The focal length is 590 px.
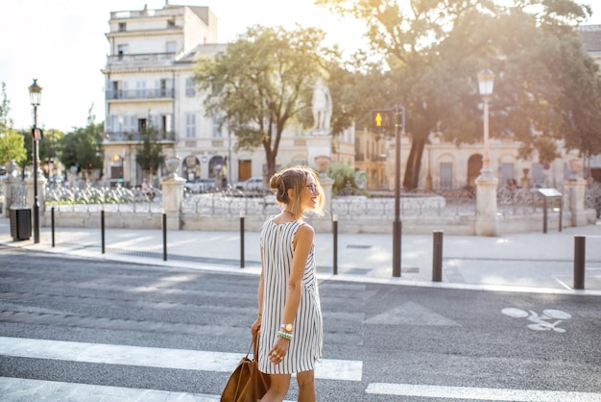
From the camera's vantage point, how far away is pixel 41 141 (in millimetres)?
66312

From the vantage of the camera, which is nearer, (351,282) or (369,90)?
(351,282)

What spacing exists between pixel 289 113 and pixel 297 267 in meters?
32.9

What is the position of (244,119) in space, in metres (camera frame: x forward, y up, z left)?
(34.66, 4.76, 3.30)

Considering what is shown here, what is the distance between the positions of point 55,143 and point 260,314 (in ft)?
250

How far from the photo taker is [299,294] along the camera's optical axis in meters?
3.15

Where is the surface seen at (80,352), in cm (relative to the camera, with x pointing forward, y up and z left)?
(534, -137, 200)

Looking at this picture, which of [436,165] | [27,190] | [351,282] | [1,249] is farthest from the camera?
[436,165]

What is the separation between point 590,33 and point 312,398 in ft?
176

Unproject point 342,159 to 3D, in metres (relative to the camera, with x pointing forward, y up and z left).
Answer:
(55.91, 3.96, -3.96)

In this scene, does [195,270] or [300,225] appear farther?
[195,270]

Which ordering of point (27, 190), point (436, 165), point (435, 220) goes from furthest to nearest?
point (436, 165) → point (27, 190) → point (435, 220)

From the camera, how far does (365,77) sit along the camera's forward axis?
2730cm

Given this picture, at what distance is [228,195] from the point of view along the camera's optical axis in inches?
854

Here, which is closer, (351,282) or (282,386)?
(282,386)

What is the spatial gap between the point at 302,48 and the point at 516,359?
93.8 ft

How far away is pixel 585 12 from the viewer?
29.1 meters

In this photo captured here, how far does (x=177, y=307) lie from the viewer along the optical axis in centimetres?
728

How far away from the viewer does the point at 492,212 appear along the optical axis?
52.5ft

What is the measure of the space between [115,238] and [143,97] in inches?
1611

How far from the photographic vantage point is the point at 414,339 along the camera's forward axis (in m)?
5.85

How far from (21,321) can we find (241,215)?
497 centimetres

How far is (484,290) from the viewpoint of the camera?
27.6 feet
